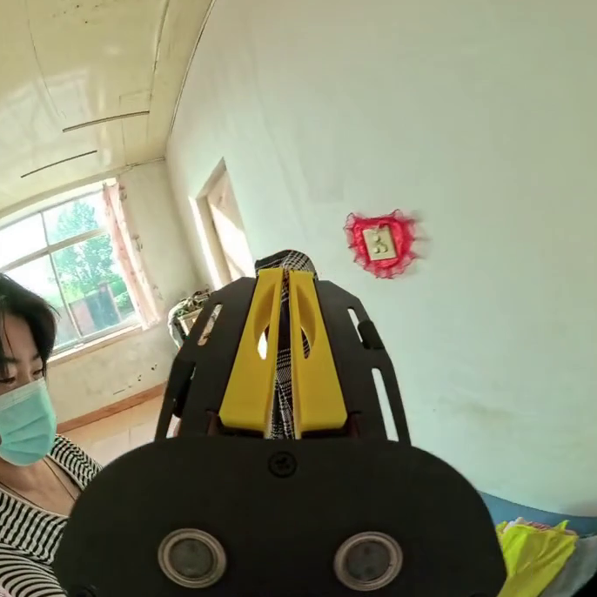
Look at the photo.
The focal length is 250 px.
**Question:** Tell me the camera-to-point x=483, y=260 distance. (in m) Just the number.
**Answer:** 0.59

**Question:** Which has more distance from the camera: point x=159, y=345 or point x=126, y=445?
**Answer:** point x=159, y=345

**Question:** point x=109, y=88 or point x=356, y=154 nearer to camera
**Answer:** point x=356, y=154

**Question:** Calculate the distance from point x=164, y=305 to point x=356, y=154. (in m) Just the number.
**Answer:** 3.79

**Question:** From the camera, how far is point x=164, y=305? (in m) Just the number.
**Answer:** 3.65

